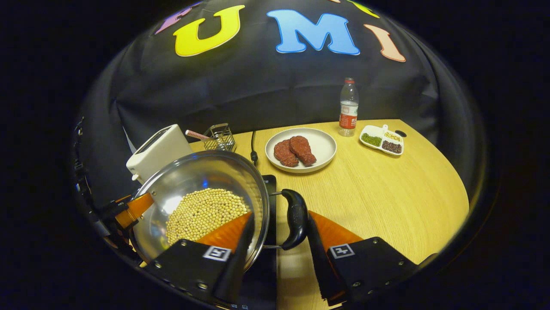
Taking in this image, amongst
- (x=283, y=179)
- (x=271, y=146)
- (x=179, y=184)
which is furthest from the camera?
(x=271, y=146)

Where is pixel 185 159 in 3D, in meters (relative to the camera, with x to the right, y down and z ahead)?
(-0.170, 0.002, 0.220)

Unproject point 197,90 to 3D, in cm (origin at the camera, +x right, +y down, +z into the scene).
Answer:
(-31.1, -30.5, 42.2)

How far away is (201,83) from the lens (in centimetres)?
40.5

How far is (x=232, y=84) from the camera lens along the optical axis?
1.386 feet

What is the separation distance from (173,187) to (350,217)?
1.162 feet

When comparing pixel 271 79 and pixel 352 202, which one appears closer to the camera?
pixel 352 202

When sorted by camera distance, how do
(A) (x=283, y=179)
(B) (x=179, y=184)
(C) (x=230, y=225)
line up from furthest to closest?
(A) (x=283, y=179)
(B) (x=179, y=184)
(C) (x=230, y=225)

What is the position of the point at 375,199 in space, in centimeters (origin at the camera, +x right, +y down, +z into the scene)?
(21.5, 10.2, 22.8)

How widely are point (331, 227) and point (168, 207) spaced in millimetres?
275

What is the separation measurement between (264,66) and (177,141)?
0.409 metres

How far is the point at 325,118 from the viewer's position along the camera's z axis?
1.705 ft

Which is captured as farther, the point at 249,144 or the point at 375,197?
the point at 249,144

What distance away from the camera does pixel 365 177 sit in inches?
11.13

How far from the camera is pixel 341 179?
0.974 ft

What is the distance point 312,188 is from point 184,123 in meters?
0.604

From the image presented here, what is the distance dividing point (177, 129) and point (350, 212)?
0.522 metres

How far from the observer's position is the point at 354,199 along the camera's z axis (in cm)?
24.5

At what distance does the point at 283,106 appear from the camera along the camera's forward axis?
488 mm

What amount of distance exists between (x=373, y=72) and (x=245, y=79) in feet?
1.718

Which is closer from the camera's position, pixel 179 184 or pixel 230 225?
pixel 230 225

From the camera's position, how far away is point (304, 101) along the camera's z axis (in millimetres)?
475

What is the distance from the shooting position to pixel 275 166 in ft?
1.209
